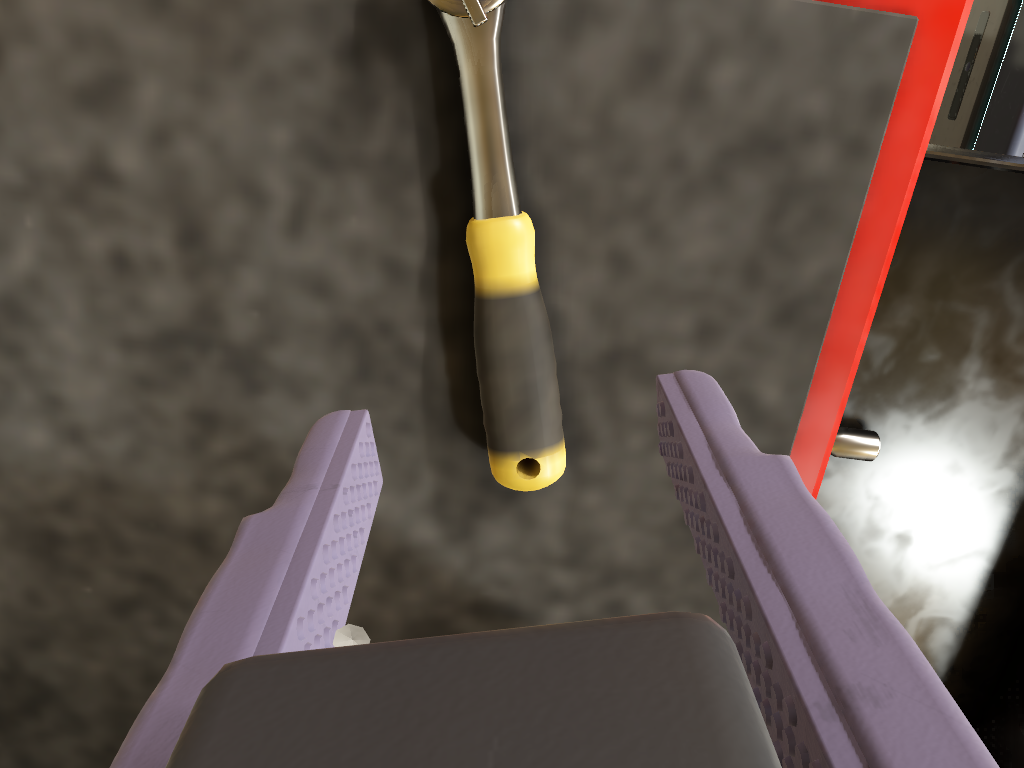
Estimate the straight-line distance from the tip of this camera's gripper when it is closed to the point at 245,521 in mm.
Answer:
58

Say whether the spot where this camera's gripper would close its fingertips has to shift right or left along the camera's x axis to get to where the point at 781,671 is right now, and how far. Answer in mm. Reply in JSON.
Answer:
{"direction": "right", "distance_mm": 28}

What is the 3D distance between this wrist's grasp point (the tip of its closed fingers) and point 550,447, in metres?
0.143

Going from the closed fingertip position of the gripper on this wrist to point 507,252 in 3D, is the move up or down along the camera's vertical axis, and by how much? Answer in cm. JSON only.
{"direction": "up", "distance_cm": 5.3}

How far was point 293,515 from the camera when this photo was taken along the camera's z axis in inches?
5.05

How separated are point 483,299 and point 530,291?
16 millimetres

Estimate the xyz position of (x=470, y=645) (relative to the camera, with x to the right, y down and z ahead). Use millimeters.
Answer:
(-2, 15, 48)

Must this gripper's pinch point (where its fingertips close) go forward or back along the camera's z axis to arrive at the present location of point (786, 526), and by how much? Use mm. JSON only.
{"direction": "back", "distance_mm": 58}

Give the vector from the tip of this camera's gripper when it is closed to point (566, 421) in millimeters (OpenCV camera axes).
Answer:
(20, 6, 162)

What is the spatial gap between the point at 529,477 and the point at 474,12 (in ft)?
0.523

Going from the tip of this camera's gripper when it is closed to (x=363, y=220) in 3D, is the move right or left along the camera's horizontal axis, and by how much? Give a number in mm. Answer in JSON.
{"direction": "left", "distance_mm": 53}

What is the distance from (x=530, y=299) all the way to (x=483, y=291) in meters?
0.016

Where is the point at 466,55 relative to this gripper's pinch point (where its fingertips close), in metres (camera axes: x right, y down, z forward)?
(-0.015, -0.112, 0.096)

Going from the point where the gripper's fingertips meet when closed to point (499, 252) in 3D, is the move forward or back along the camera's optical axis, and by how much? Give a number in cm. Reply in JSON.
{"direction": "forward", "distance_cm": 11.6}

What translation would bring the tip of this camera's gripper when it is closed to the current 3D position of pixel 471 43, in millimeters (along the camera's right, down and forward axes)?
(-13, -115, 95)

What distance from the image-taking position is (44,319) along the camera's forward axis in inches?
12.25

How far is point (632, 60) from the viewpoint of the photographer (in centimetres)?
28.0

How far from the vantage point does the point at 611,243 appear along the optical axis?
0.996 ft

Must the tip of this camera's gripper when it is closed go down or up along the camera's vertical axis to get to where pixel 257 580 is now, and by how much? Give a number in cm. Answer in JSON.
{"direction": "down", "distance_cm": 1.7}

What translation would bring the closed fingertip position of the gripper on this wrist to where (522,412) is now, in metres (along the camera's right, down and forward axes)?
(0.003, 0.001, 0.135)
